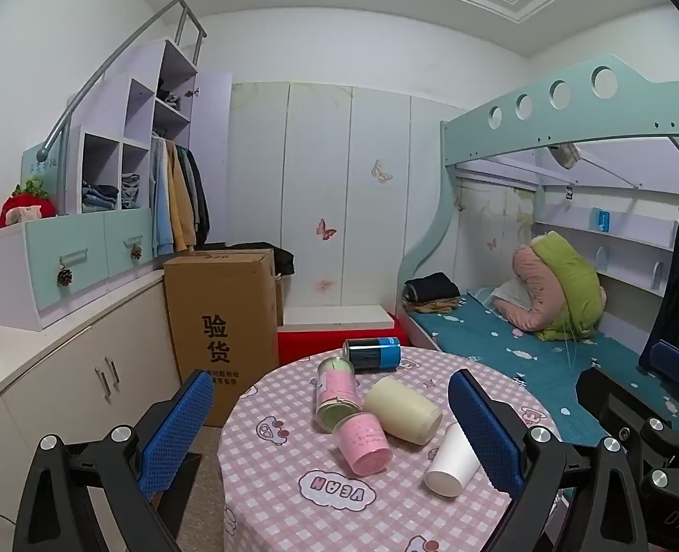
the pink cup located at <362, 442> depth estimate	32.3 cm
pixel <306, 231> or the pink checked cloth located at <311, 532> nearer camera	the pink checked cloth located at <311, 532>
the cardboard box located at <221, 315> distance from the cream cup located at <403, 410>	93.7 cm
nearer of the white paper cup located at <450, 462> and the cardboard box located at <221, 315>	the white paper cup
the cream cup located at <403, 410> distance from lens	37.2 cm
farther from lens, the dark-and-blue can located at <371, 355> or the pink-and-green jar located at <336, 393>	the dark-and-blue can
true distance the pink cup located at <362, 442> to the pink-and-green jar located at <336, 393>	9.8 cm
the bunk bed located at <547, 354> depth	115.1 cm
